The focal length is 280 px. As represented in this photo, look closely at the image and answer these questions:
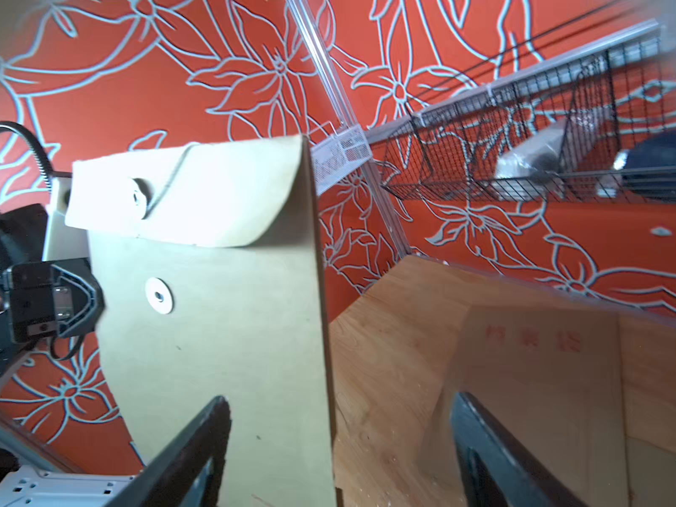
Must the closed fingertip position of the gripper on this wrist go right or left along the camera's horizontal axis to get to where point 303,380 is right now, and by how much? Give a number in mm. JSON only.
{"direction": "left", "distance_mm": 19}

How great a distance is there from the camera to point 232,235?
126 mm

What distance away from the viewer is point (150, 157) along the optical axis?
0.161 metres

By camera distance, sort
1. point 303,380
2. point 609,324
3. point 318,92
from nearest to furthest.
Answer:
1. point 303,380
2. point 609,324
3. point 318,92

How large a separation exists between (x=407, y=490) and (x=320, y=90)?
856 mm

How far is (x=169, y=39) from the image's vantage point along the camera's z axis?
624 mm

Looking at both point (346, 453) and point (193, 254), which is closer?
point (193, 254)

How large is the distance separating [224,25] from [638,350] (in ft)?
3.255

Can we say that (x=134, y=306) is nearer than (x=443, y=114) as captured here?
Yes

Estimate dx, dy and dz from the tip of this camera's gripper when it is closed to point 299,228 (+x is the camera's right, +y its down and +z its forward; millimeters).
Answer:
(-18, -59, 23)

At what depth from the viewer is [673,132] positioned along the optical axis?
0.280 m

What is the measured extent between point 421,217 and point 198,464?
2.727 ft

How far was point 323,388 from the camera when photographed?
0.141 meters

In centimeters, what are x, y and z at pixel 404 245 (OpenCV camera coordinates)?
(23.2, -2.8, 98.2)

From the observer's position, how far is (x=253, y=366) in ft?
0.526

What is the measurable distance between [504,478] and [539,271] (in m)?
0.665

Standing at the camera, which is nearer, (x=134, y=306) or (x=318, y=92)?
(x=134, y=306)

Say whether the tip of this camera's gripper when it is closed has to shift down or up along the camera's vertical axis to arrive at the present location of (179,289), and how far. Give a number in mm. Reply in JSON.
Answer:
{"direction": "up", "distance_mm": 28}

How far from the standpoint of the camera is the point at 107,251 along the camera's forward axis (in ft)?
0.709

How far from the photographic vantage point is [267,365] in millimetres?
154

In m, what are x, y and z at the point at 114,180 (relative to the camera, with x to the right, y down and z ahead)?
(-0.142, -0.044, 0.182)

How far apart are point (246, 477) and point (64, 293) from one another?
22.3 centimetres

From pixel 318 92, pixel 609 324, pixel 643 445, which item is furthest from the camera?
pixel 318 92

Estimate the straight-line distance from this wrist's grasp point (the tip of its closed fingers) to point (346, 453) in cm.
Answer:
51.1

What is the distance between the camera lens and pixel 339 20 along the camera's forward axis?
0.655m

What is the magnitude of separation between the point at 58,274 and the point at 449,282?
0.733 m

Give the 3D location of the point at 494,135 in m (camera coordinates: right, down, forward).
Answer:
(0.290, -0.204, 0.518)
